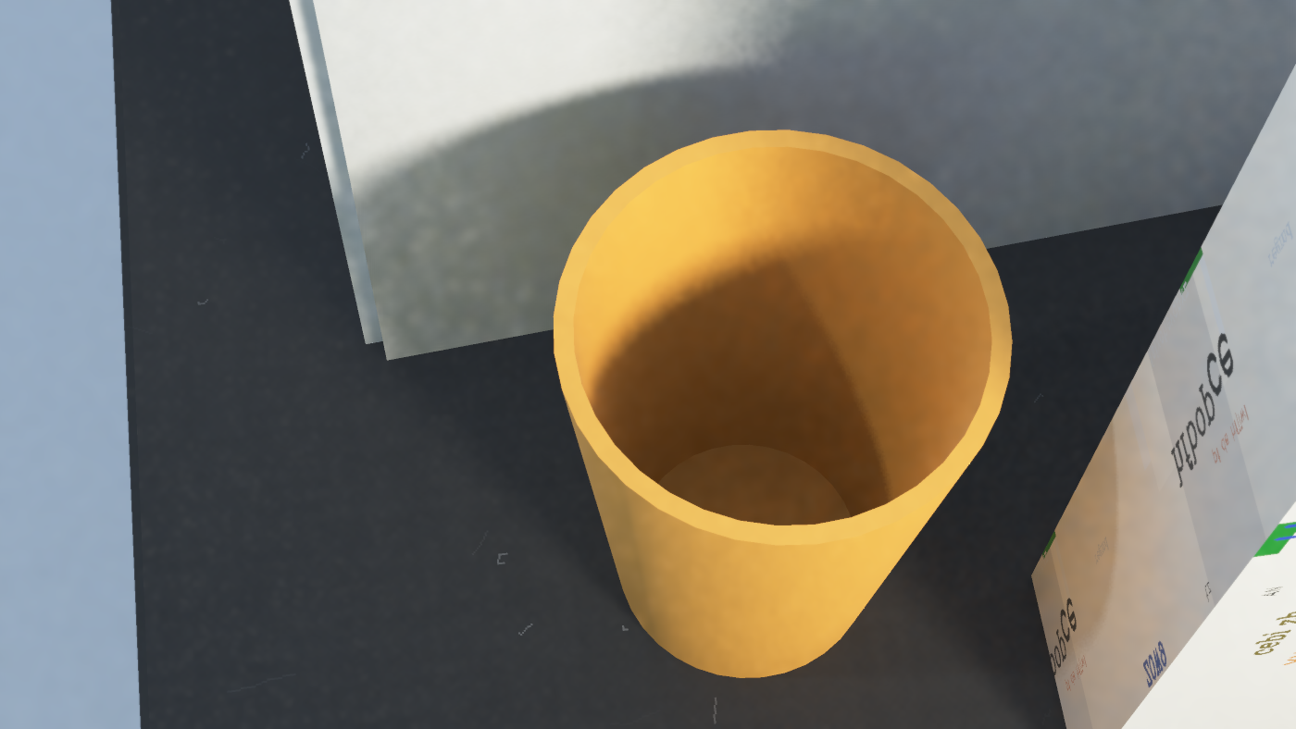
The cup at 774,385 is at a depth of 41.8 centimeters.
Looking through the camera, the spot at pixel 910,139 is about 41.2 centimeters away.
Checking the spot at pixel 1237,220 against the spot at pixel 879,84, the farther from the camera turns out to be the spot at pixel 879,84.
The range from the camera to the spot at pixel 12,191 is 127.8 centimeters.
